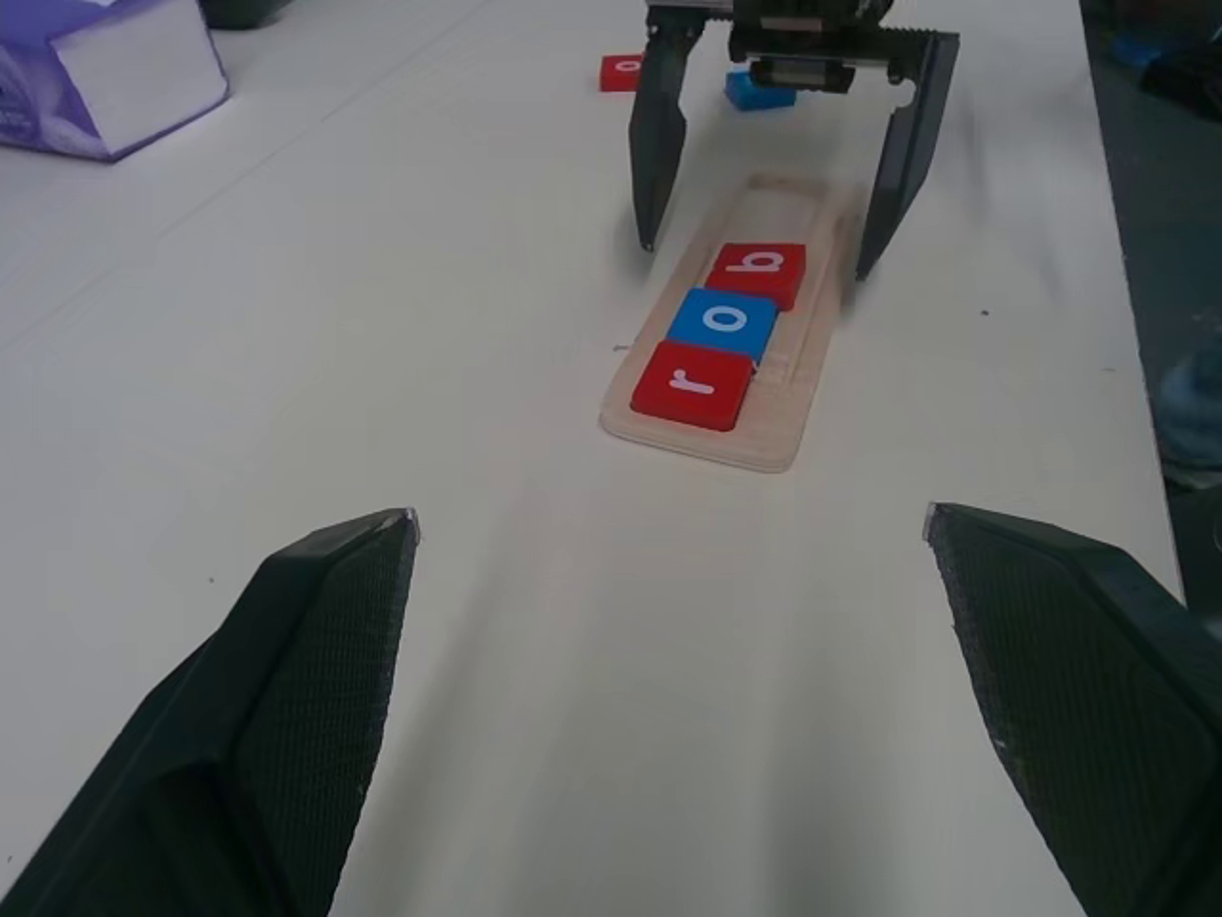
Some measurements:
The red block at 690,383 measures 3 centimetres across.
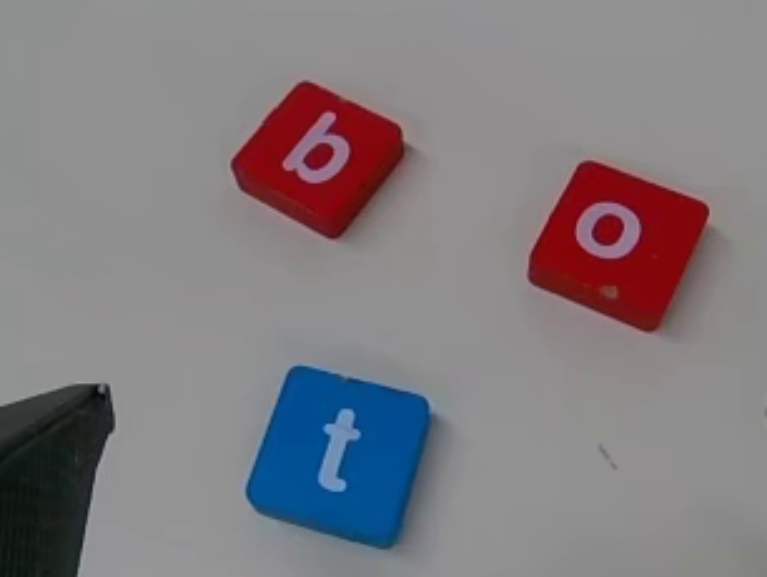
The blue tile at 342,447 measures 3 centimetres across.
